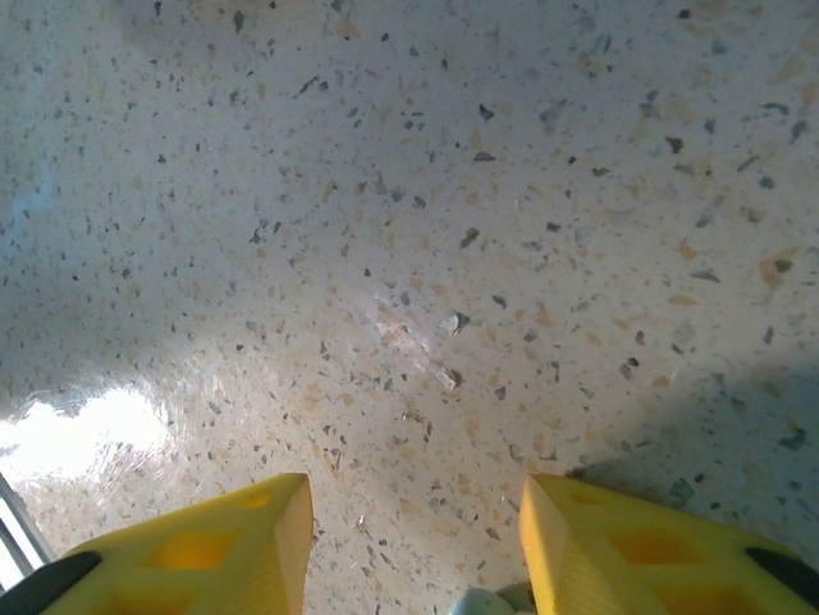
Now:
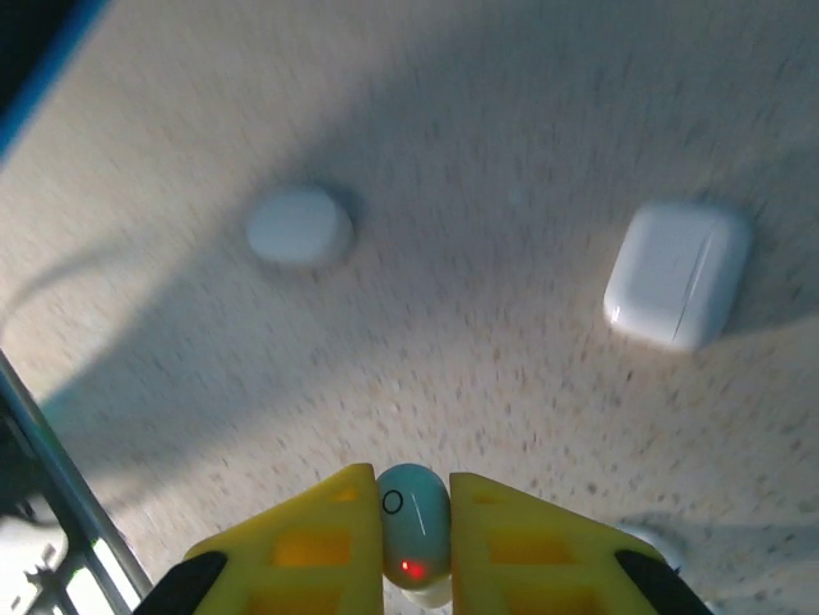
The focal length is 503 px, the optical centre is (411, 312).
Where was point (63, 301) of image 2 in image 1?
out of view
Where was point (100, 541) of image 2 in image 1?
out of view
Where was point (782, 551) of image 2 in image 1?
out of view
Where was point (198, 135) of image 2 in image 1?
out of view
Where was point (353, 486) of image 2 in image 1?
on the gripper
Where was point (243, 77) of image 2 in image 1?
out of view
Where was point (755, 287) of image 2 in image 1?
out of view
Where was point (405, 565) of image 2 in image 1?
moved
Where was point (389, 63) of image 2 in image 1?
out of view
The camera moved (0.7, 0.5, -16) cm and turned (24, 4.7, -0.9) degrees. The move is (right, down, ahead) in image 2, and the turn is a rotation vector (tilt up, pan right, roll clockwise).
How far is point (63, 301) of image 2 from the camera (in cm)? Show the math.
Match in image 1: out of view, so can't triangulate
Estimated depth ≈ 37.1 cm
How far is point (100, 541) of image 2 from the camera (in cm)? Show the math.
Match in image 1: out of view, so can't triangulate
Estimated depth ≈ 29.8 cm
